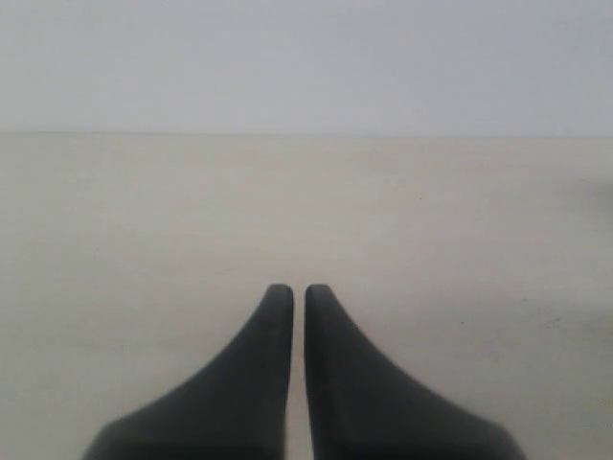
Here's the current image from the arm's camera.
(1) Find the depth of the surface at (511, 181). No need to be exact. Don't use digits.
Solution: Fifty-seven centimetres.
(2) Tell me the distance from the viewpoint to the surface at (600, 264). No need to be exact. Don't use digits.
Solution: Forty-four centimetres.
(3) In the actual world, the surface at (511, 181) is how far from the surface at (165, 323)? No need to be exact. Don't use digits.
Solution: Forty-three centimetres.
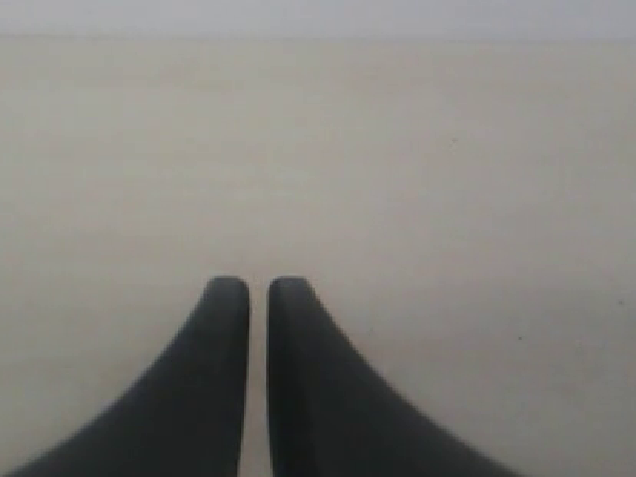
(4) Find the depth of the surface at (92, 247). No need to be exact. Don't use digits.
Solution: Forty-three centimetres.
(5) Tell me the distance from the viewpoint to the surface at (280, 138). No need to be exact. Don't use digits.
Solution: Fifty-three centimetres.
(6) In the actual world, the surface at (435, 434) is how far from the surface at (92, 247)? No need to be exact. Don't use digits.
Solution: Thirty-eight centimetres.
